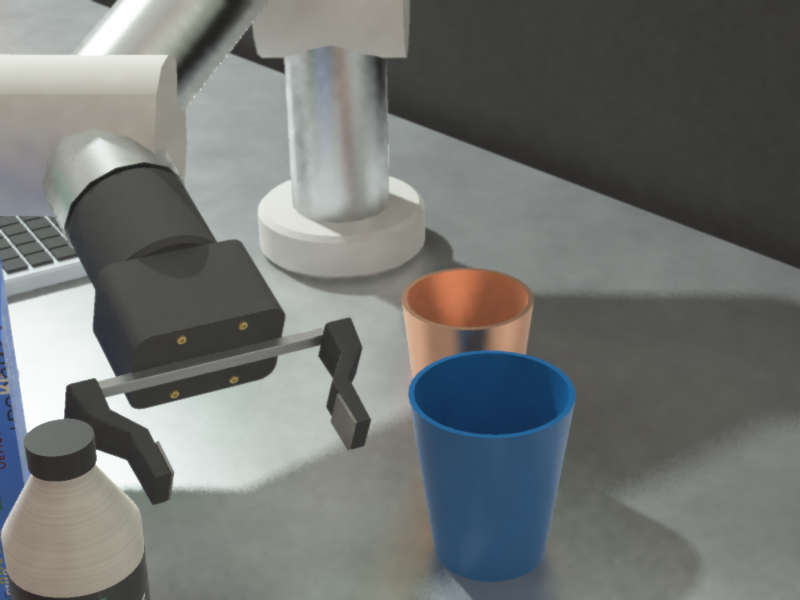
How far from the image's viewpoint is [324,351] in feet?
2.786

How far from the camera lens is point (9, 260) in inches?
45.42

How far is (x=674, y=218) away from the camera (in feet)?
4.138

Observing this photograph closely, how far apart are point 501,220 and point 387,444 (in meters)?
0.327

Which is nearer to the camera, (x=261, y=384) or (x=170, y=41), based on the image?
(x=170, y=41)

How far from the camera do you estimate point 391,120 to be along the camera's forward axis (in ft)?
4.686

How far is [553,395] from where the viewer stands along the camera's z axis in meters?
0.845

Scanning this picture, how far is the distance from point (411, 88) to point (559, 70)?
0.188 metres

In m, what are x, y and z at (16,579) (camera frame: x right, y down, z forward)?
(-0.169, 0.123, 0.697)

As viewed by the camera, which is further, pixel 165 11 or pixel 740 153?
pixel 740 153

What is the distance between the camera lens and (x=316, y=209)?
115.8 centimetres

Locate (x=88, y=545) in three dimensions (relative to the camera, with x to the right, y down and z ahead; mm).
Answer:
(-135, 106, 687)

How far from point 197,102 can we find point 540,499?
2.499 ft

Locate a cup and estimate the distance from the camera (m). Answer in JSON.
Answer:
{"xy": [491, 474], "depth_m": 0.799}

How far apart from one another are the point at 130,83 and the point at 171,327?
17.0cm

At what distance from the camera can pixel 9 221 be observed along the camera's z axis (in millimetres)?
1213

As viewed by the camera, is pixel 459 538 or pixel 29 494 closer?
pixel 29 494

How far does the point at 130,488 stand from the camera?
92.6 centimetres
